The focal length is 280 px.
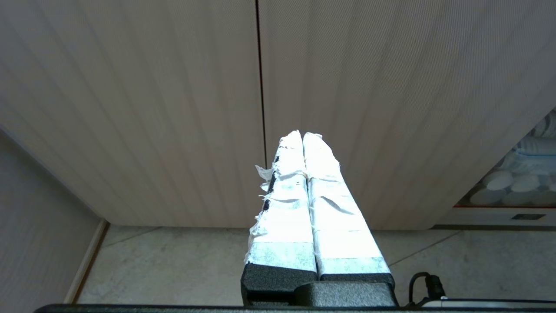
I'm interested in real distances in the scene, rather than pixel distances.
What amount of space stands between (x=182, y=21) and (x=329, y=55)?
0.169m

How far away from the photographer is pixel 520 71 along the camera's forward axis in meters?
0.349

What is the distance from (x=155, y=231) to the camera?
784 mm

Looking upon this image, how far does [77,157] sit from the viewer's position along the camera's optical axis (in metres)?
0.504

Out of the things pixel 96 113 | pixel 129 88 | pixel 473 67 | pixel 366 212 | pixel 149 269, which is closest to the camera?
pixel 473 67

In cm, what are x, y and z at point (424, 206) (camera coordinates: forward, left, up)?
(63.3, -32.3, -10.0)

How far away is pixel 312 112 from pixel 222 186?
0.857 ft

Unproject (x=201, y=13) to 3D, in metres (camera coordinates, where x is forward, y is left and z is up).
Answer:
(0.295, 0.083, 0.155)

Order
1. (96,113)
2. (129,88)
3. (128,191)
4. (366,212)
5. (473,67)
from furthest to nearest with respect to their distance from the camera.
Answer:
(366,212) > (128,191) > (96,113) > (129,88) > (473,67)

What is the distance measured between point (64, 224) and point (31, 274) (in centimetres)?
11.4

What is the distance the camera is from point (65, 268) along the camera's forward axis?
25.46 inches

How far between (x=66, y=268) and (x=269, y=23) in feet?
2.347

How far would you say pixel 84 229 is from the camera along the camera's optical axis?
0.706 metres

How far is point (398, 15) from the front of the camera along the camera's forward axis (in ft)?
0.970

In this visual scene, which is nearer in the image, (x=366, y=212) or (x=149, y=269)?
(x=366, y=212)

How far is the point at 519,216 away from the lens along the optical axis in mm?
707

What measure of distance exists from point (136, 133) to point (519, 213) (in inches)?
34.51

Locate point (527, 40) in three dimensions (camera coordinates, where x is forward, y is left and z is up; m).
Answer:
(0.317, -0.278, 0.137)

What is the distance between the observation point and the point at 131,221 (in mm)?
717

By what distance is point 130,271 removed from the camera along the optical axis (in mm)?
714

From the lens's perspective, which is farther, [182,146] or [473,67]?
[182,146]

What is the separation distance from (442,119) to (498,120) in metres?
0.084

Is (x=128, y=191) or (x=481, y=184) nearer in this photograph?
(x=128, y=191)
